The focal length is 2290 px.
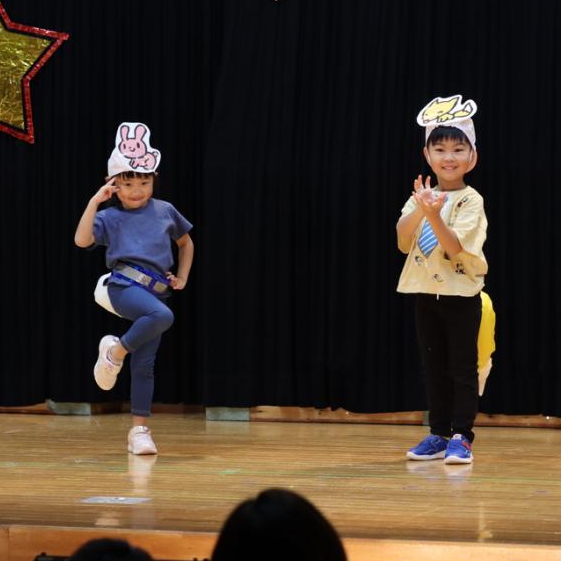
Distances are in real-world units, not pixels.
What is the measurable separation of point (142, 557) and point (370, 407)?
775 cm

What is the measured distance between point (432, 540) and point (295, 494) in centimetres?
233

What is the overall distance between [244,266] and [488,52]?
4.97 ft

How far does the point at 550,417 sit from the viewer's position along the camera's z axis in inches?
391

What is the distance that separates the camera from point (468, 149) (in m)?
7.59

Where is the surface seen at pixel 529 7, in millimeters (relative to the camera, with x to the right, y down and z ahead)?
(1080, -1184, 9930)

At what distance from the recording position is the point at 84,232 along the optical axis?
826cm

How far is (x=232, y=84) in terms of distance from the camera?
10.5 meters

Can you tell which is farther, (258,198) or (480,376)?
(258,198)

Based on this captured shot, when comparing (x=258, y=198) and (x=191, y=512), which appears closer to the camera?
(x=191, y=512)

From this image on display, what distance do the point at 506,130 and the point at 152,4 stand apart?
203cm

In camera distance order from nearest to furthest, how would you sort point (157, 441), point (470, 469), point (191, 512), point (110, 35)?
point (191, 512) < point (470, 469) < point (157, 441) < point (110, 35)

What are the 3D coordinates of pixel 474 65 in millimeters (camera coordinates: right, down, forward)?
(850, -942, 10039)

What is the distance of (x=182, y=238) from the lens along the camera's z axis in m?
8.78

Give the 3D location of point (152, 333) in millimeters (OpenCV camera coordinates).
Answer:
(-454, 188, 8125)

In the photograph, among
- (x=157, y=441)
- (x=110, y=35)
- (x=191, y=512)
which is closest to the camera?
(x=191, y=512)

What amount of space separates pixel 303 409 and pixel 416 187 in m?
3.61

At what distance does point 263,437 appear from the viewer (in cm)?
930

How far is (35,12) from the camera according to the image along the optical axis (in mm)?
11216

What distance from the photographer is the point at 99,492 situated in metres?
6.27

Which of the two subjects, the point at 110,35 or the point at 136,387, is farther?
the point at 110,35

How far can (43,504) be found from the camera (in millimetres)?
5805

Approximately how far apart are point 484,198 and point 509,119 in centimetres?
36
